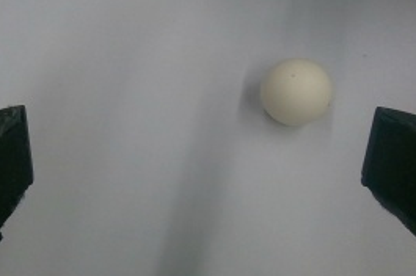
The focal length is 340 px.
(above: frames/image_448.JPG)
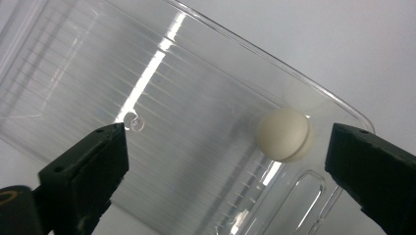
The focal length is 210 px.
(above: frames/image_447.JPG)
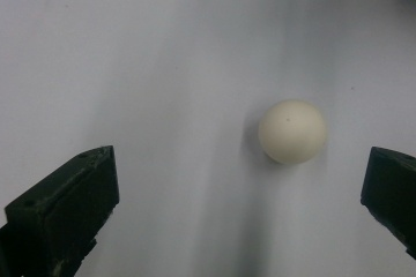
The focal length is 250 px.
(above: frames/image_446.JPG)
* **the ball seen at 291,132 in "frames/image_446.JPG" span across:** 1.5 in
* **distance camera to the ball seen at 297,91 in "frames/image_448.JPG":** 7.2 in
